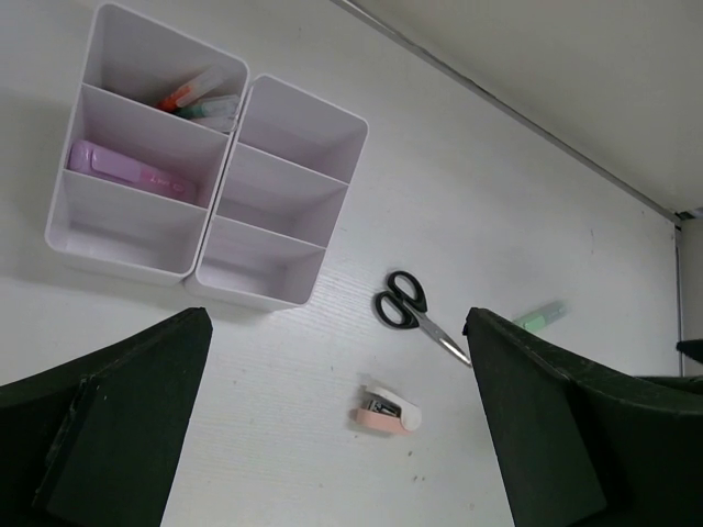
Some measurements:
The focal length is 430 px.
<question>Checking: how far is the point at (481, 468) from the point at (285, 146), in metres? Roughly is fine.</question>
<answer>0.42 metres.</answer>
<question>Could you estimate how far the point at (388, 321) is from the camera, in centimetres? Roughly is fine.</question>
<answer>47 centimetres.</answer>
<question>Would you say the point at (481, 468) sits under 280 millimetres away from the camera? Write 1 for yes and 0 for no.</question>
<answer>0</answer>
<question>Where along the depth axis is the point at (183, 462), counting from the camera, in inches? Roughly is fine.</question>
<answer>14 inches.</answer>
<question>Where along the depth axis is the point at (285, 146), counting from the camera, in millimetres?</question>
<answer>383 millimetres.</answer>
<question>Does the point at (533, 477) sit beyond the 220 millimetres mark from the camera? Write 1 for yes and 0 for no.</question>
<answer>0</answer>
